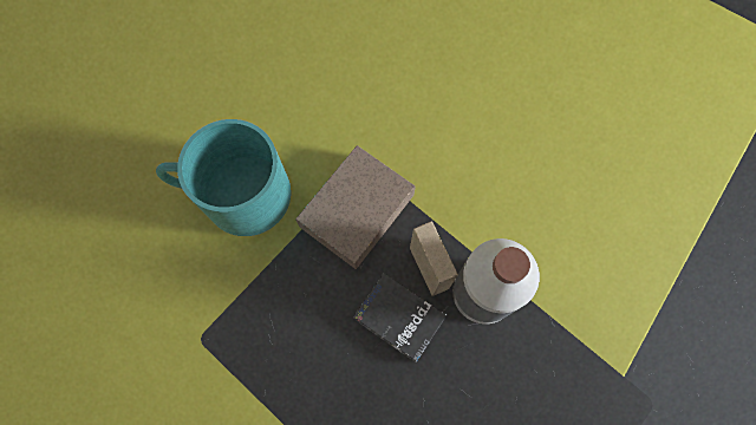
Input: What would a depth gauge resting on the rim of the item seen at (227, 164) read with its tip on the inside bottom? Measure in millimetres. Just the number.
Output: 87
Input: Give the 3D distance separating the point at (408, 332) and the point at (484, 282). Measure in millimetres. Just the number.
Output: 122
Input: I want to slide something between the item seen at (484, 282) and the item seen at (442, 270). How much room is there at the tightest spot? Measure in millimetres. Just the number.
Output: 4
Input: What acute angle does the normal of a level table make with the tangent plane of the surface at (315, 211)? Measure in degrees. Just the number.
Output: 90
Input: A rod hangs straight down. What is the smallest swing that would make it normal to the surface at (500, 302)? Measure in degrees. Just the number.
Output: 54
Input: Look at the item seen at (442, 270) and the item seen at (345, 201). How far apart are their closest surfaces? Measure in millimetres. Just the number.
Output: 33
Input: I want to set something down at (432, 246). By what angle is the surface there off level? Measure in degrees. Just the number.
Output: 0
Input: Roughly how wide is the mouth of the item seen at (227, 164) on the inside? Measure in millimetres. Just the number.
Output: 90
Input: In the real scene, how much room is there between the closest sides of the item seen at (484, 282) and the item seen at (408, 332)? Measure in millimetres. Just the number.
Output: 17
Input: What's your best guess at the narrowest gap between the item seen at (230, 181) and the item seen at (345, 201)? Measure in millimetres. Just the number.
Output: 22
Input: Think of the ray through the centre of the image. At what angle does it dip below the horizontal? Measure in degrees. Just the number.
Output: 73
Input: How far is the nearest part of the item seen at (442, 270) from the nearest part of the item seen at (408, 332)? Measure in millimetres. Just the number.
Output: 11
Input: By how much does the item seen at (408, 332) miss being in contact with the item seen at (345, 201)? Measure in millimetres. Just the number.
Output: 29
